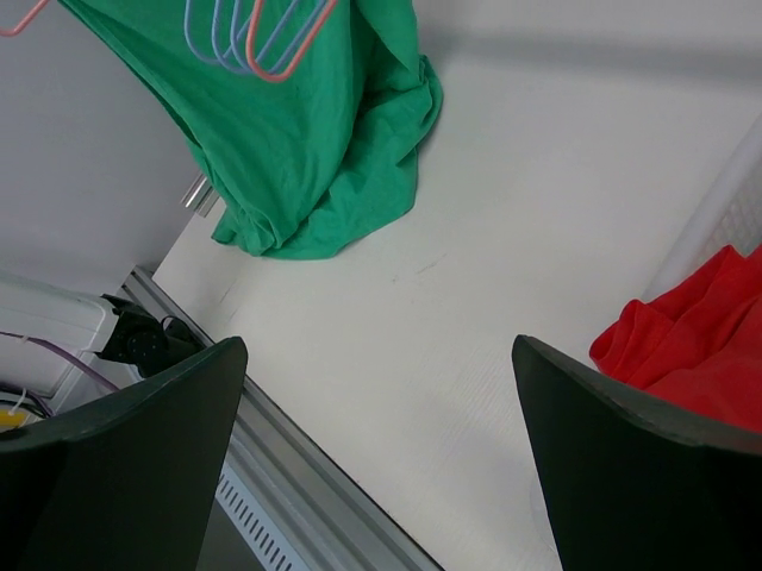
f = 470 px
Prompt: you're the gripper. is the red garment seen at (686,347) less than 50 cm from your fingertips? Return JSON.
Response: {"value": true}

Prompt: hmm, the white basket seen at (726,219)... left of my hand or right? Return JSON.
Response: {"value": "right"}

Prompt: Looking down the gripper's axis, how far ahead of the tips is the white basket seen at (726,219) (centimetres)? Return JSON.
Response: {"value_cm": 14.7}

